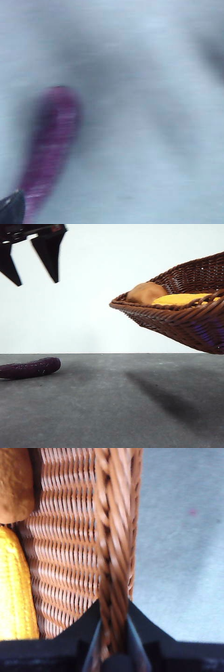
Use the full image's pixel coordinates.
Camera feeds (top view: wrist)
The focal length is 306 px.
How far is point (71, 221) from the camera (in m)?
0.314
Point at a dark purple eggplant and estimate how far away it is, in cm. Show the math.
Position in the image: (48, 146)
Edges: (30, 152), (64, 161)
Size in pixels = √((64 - 30)² + (161 - 152)²) = 35 px
True size ≈ 3.7 cm
Depth = focal length · true size / size in pixels = 306 · 3.7 / 35 = 32.3 cm
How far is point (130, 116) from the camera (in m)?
0.337
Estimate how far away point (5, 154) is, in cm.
33.2
